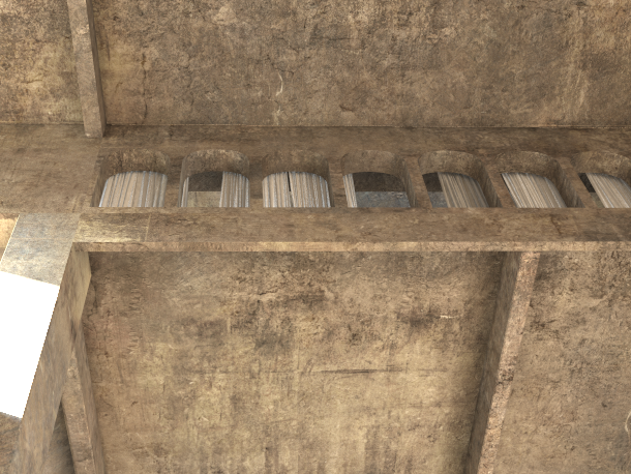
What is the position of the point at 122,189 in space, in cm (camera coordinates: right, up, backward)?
(-215, 51, -1041)

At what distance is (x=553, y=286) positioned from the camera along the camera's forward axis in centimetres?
1002

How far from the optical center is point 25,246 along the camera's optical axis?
341 inches

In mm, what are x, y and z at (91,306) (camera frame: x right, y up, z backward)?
(-2407, -744, -9807)

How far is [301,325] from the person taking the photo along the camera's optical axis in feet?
33.1

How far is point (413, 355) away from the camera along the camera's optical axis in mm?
10376

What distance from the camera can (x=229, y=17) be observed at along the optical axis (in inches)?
421

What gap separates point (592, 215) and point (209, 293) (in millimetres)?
4072

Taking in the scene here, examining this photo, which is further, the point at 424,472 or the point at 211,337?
the point at 424,472

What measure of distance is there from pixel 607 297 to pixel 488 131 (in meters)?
2.54

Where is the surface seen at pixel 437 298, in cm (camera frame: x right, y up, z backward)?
(133, -67, -1001)

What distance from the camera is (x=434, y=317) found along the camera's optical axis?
33.2 feet

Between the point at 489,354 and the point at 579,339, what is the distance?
108 cm

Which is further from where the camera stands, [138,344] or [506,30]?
[506,30]

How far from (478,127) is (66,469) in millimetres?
6514

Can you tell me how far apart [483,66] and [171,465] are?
19.8 feet

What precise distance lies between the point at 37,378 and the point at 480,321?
512 cm

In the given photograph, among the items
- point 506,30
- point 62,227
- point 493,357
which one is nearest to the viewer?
point 62,227

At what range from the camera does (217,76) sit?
1099 centimetres

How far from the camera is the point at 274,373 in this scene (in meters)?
10.4

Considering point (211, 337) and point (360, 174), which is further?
point (360, 174)

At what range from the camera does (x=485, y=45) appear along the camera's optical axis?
36.1 ft

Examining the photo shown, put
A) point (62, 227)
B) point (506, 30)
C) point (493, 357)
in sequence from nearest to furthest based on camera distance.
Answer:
point (62, 227) < point (493, 357) < point (506, 30)
